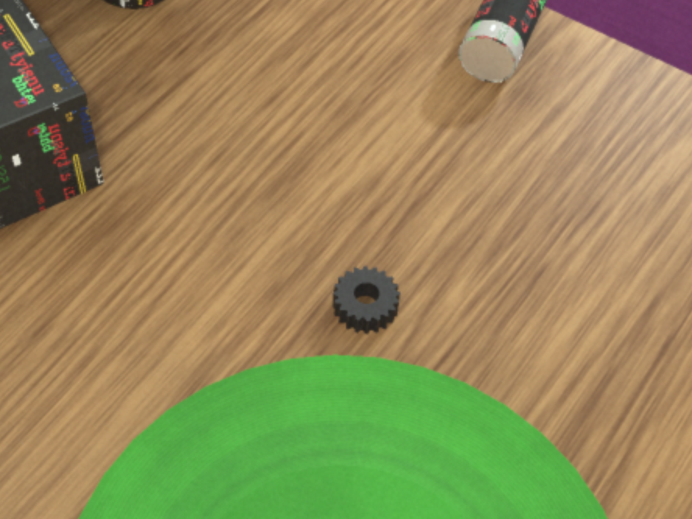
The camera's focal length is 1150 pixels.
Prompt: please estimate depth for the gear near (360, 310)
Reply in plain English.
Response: The estimated depth of the gear near (360, 310) from the camera is 21.5 inches.

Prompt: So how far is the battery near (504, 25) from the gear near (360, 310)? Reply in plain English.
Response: The distance from the battery near (504, 25) to the gear near (360, 310) is 7.5 inches.

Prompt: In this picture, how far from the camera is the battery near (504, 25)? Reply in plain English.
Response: Along the camera's viewing axis, the battery near (504, 25) is 25.0 inches out.

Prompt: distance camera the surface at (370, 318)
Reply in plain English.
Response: Seen from the camera, the surface at (370, 318) lies at a depth of 21.4 inches.

